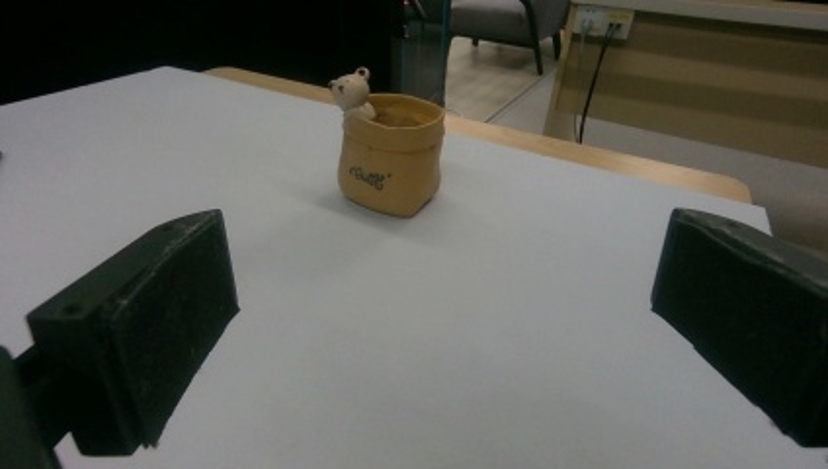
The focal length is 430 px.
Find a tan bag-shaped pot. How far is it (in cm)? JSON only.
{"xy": [391, 143], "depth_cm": 30.8}
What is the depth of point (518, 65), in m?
3.409
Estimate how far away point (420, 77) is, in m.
2.047
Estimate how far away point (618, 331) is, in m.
0.247
